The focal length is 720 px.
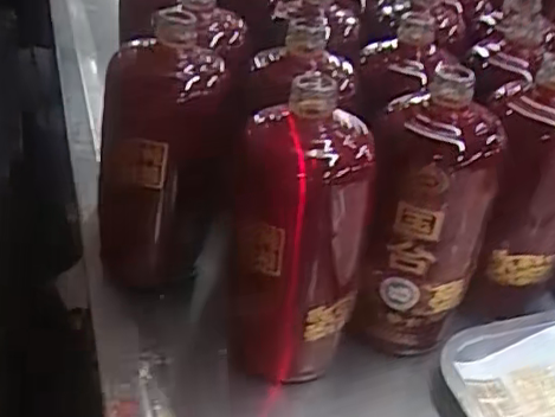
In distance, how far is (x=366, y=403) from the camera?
45.1 centimetres

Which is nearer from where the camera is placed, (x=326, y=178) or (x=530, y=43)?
(x=326, y=178)

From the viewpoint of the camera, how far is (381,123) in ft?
1.493

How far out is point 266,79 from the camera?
1.902 feet

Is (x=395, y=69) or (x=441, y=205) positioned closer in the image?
(x=441, y=205)

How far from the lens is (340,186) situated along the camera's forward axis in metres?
0.399

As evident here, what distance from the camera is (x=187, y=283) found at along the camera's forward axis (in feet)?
1.826

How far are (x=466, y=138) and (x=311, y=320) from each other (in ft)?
0.469

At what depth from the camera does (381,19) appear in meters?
0.646

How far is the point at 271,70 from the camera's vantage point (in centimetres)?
55.8

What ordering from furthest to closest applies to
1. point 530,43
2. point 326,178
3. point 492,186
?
point 530,43
point 492,186
point 326,178

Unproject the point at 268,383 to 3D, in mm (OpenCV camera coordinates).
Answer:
(-6, 111, 457)

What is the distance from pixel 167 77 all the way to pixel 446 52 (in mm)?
262

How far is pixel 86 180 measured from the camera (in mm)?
679

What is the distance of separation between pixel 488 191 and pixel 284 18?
26.1cm

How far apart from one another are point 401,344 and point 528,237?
128mm

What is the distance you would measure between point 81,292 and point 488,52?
575 millimetres

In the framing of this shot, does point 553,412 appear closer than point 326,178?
No

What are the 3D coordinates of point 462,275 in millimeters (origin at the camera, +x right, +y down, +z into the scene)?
(118, 43, 459)

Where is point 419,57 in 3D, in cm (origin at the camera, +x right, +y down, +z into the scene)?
(10.4, -11.0, 52.3)

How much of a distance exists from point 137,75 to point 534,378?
33.0cm

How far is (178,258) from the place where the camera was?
535 millimetres

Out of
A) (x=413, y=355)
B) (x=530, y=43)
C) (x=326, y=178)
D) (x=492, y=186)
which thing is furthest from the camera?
(x=530, y=43)
